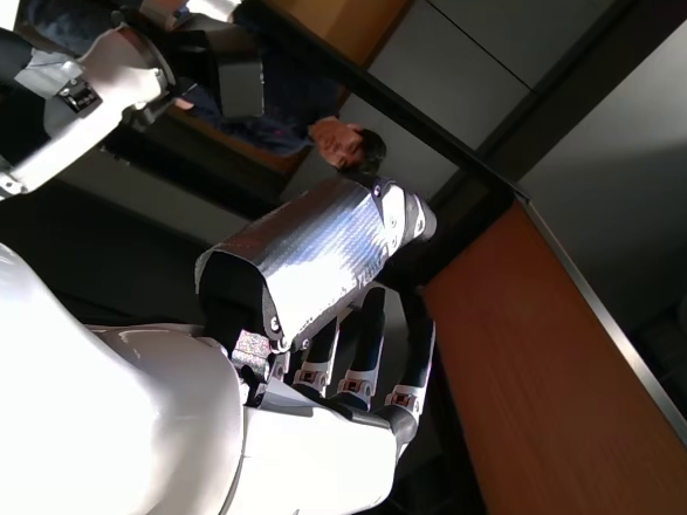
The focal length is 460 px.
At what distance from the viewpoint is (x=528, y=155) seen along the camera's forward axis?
87.33 inches

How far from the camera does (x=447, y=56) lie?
2.209m

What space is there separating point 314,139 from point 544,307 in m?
1.247

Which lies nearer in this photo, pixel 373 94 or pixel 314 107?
pixel 373 94

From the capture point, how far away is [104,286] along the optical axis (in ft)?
8.817

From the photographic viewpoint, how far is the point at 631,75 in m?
1.914

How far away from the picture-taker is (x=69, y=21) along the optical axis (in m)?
1.369

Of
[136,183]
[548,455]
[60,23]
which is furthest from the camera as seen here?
[136,183]

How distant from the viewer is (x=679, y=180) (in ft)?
7.386

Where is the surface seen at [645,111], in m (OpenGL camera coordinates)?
(1.322, 0.639, -2.022)

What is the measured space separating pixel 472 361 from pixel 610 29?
2.130 meters

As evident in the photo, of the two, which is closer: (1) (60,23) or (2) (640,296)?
(1) (60,23)

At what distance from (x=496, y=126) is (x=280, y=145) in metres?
1.254

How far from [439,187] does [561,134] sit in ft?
2.157

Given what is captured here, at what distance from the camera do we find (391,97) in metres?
0.697

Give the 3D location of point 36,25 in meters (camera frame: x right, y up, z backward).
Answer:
(-0.911, 0.691, -1.366)

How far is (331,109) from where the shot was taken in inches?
66.80

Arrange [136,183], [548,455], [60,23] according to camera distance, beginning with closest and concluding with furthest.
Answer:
1. [548,455]
2. [60,23]
3. [136,183]

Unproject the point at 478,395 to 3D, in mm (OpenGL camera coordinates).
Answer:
(204, -208, -692)

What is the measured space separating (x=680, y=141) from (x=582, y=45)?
2.082 ft

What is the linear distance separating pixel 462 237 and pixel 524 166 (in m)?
1.522

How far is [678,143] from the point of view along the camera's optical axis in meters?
2.127

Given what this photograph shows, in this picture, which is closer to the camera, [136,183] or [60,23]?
[60,23]
